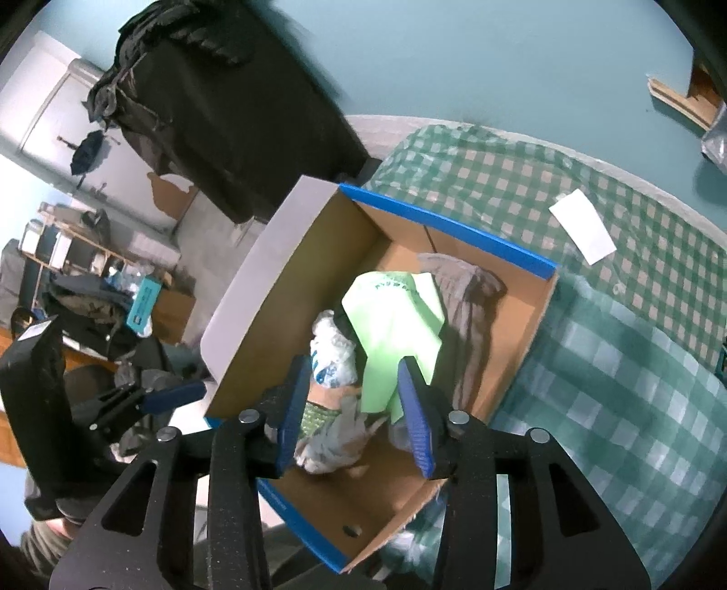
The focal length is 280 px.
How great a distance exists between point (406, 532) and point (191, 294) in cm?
202.3

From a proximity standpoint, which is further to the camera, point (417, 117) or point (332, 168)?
point (332, 168)

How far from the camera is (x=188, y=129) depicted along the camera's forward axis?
0.577 metres

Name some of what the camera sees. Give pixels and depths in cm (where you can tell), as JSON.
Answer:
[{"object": "white paper", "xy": [584, 227], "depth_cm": 49.2}, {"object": "green-checked cloth", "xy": [614, 354]}, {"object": "dark cabinet", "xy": [227, 114], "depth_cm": 63.3}, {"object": "floor", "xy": [198, 243], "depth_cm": 197.4}]

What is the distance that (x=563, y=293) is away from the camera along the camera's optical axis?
0.236 metres

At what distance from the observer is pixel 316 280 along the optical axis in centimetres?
31.7

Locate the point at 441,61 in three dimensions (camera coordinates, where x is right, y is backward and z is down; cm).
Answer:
(23.0, -50.6, -59.8)

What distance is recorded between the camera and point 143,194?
6.374 ft

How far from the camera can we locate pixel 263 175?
832 mm

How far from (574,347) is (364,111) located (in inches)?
39.50

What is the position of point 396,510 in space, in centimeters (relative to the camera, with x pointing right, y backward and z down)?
(5.0, -24.2, 24.2)

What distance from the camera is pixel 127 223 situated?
166.1 centimetres

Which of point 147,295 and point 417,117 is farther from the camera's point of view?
point 147,295

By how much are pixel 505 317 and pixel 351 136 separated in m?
1.035

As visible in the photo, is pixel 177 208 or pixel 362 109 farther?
pixel 177 208

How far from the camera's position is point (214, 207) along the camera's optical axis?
2.047 metres

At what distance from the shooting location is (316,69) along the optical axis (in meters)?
0.731

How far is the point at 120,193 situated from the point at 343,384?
8.934 feet
